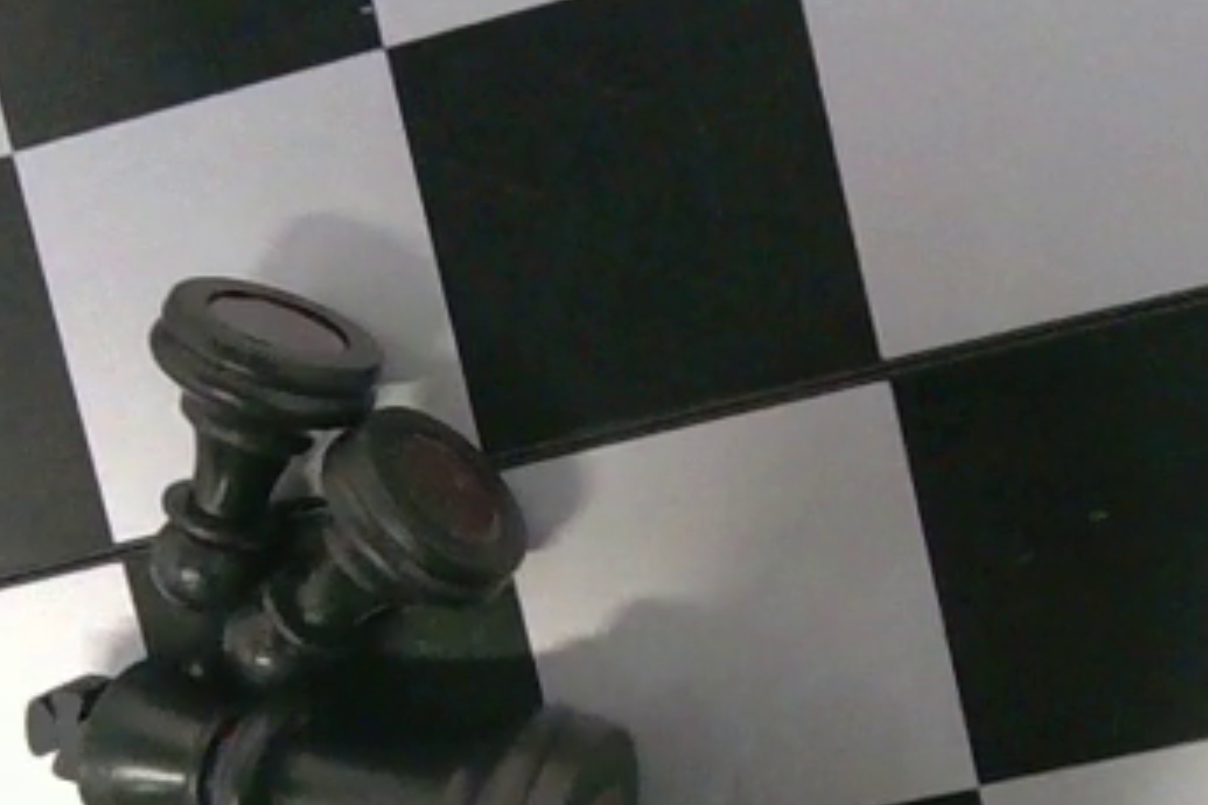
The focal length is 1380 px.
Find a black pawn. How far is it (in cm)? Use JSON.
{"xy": [271, 372], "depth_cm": 9.4}
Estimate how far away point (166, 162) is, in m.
0.106
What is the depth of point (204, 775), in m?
0.098
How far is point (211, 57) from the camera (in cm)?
10.5
